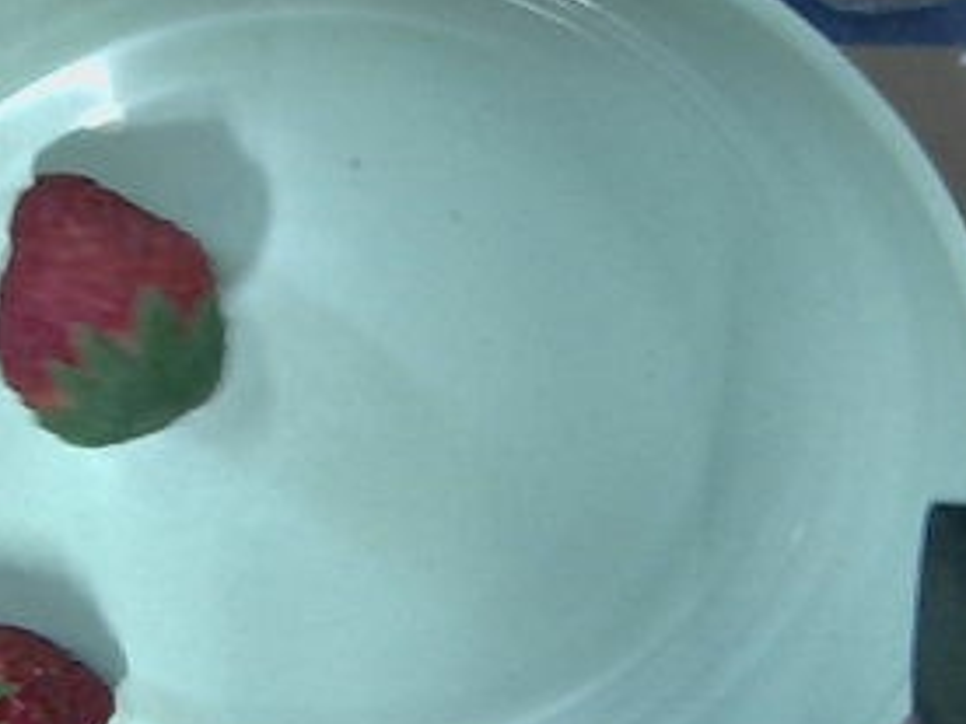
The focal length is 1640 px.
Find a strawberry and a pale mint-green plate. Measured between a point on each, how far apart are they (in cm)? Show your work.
Strawberry: pixel (110, 313), depth ≈ 22.2 cm
Pale mint-green plate: pixel (498, 617), depth ≈ 26.2 cm
Gap in the image plane ≈ 7.8 cm
Depth gap = 26.2 - 22.2 = 4.0 cm
Total distance = √(gap in the image plane² + depth gap²) = √(7.8² + 4.0²) = 8.8 cm
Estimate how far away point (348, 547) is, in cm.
25.7
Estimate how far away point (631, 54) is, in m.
0.211
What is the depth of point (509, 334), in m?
0.239
